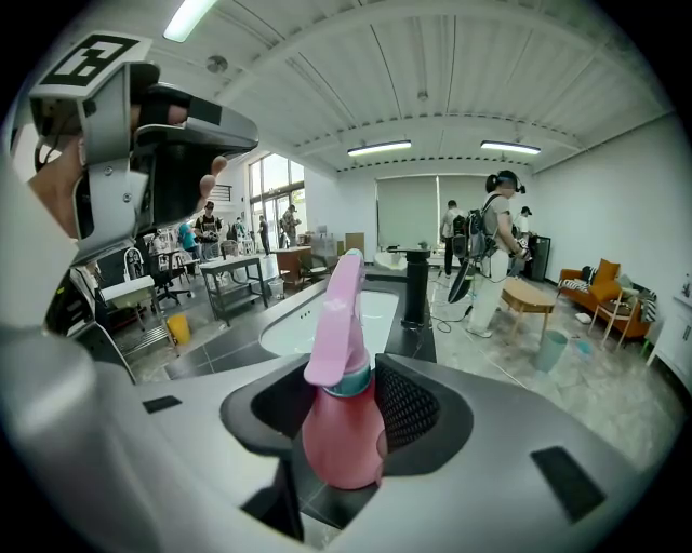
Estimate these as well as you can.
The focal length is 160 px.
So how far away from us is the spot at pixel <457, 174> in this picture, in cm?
around 344.1cm
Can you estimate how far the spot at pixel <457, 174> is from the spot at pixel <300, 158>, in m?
around 4.024m
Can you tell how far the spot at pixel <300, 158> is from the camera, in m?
around 3.070m
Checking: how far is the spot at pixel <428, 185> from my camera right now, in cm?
around 394.2cm
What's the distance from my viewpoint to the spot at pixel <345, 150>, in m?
around 3.299m
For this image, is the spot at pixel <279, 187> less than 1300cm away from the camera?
yes
